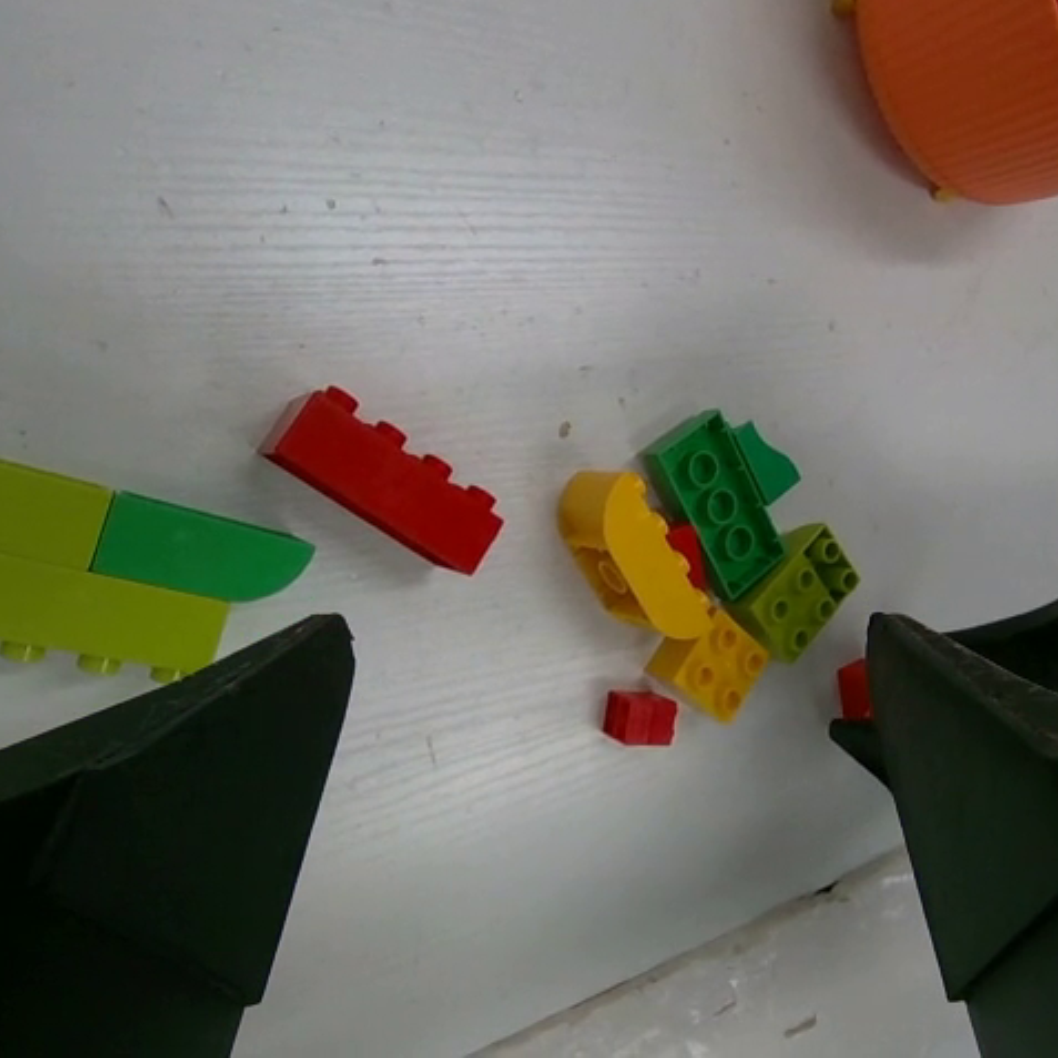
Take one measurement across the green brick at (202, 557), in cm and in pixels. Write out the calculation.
Actual size: about 1.9 cm
Edges: (193, 593), (213, 515)
Size in the image = sqrt((213 - 193)^2 + (593 - 515)^2) = 81 px
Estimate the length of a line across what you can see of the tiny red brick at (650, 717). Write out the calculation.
Actual size: about 2.4 cm
Edges: (606, 717), (675, 717)
Size in the image = 675 - 606 = 69 px
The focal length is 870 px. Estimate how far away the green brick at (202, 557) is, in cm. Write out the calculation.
Distance = focal length * actual size / size in the image = 870 * 1.9 / 81 = 20.4 cm
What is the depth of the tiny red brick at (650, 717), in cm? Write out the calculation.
Distance = focal length * actual size / size in the image = 870 * 2.4 / 69 = 30.3 cm
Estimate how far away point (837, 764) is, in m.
0.37
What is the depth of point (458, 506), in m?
0.24
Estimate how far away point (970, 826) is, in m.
0.10
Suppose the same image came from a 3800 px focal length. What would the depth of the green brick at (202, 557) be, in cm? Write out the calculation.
Distance = focal length * actual size / size in the image = 3800 * 1.9 / 81 = 89.1 cm
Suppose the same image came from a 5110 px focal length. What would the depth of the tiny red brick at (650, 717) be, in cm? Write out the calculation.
Distance = focal length * actual size / size in the image = 5110 * 2.4 / 69 = 177.7 cm
